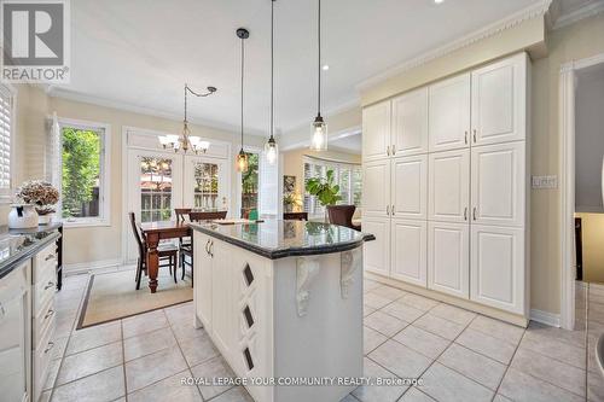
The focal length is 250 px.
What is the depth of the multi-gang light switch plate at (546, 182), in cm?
241.6
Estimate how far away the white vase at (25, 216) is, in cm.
217.6
